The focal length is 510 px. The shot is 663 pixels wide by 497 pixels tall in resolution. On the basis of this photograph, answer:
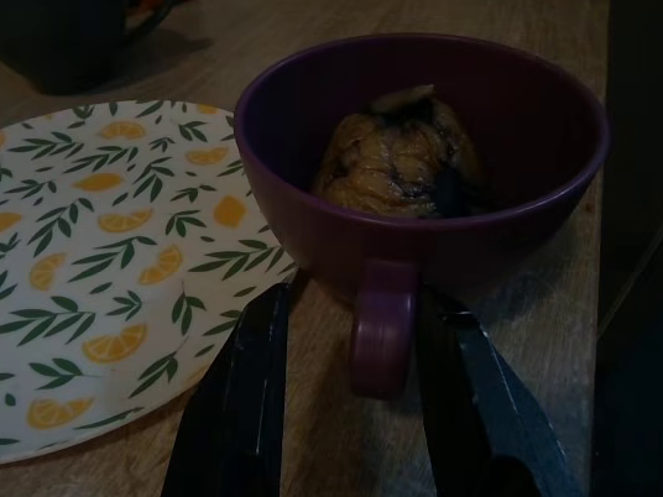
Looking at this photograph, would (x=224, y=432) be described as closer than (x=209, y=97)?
Yes

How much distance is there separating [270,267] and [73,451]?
82 mm

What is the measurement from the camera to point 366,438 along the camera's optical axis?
13.8 cm

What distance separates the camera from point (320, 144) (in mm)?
182

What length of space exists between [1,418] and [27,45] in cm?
21.8

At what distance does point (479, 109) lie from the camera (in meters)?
0.175

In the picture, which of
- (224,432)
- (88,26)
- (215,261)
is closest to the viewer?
(224,432)

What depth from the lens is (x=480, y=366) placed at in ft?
0.250

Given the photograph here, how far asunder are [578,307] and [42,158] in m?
0.247

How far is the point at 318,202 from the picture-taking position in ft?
0.362

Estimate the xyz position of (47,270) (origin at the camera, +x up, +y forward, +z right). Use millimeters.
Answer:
(-8, 189, -107)

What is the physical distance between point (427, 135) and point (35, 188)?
18.0 centimetres

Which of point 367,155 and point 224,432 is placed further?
point 367,155

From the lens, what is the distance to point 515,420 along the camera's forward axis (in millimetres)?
68

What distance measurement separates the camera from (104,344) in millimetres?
162

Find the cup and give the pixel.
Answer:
(516, 203)

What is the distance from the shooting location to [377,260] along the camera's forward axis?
116mm

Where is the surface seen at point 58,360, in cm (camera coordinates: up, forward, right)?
(-3.6, 15.9, -8.7)
